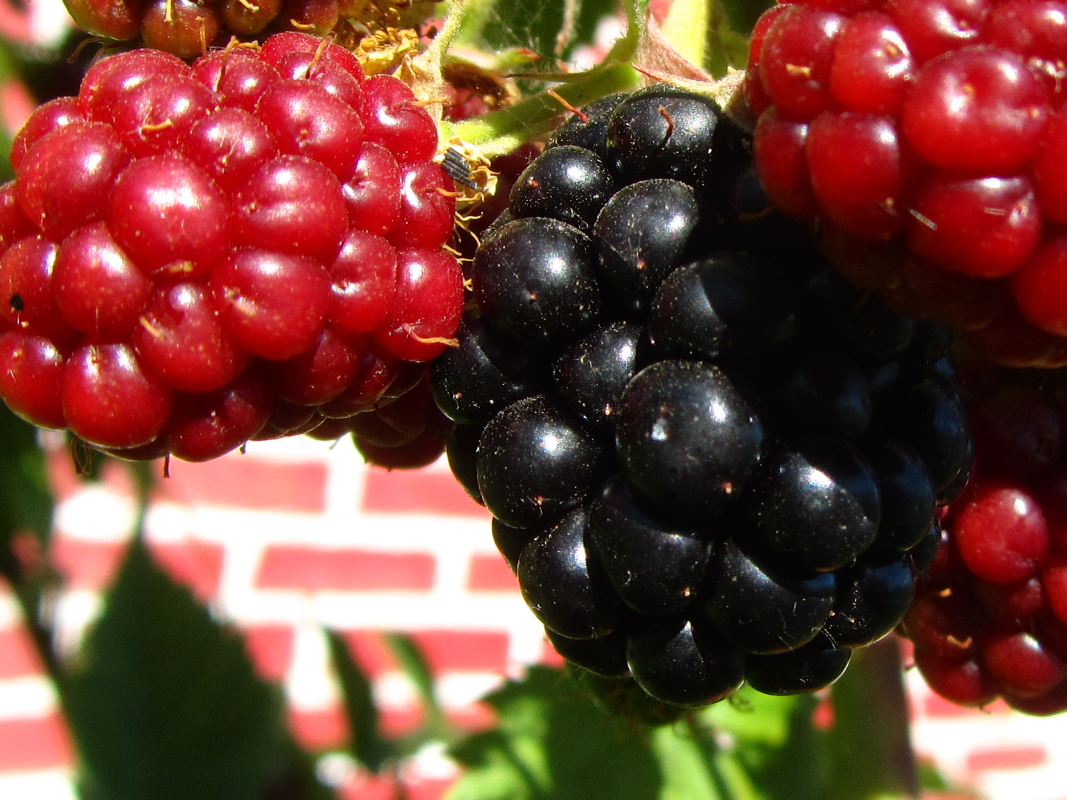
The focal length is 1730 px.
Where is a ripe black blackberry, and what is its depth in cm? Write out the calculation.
Pixel: (693, 415)
Opposite edges: (565, 125), (816, 685)
Span in pixels = √((816 - 565)² + (685 - 125)²) = 614 px
Actual span ≈ 2.4 cm
Depth = focal length · actual span / span in pixels = 1730 · 2.4 / 614 = 6.8 cm
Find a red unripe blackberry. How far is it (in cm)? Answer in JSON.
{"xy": [1013, 93], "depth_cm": 6.0}
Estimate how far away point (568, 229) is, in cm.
6.7
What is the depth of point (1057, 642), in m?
0.080
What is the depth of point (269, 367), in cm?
6.8
